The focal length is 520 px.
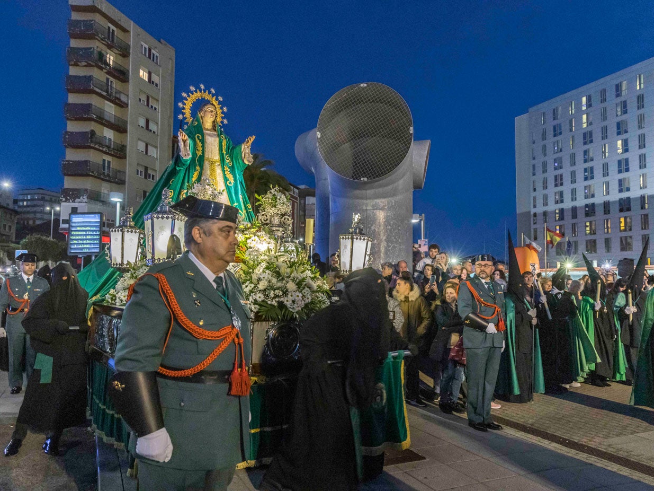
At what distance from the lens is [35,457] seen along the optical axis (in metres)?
5.46

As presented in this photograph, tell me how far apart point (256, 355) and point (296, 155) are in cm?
1458

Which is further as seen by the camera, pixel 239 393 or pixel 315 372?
pixel 315 372

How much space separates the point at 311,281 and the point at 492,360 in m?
2.66

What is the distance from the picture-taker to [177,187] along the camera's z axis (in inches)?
413

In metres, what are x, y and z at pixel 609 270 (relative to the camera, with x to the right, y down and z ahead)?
(6.77, 0.60, 12.59)

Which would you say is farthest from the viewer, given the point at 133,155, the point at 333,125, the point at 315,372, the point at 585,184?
the point at 585,184

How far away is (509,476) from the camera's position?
487 cm

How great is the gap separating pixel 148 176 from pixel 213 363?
53494 millimetres

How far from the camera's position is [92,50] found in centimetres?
4549

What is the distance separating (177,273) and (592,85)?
3338 inches

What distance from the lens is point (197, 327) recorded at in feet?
8.16

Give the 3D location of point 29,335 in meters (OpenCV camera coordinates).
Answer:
(-3.08, 0.93, 5.33)

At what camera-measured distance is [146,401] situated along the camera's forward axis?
2271mm

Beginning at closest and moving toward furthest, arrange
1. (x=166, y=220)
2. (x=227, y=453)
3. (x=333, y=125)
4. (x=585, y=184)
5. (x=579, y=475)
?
(x=227, y=453) < (x=579, y=475) < (x=166, y=220) < (x=333, y=125) < (x=585, y=184)

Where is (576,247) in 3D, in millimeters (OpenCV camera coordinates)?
(36351, 342, 76391)

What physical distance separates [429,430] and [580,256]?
249 feet

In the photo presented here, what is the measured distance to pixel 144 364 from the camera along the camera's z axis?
7.57 ft

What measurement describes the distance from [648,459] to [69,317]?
249 inches

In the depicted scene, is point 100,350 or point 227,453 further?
point 100,350

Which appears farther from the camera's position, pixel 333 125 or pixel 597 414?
pixel 333 125

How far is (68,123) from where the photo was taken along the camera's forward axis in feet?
155

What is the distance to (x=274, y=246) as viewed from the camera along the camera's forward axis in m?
6.39
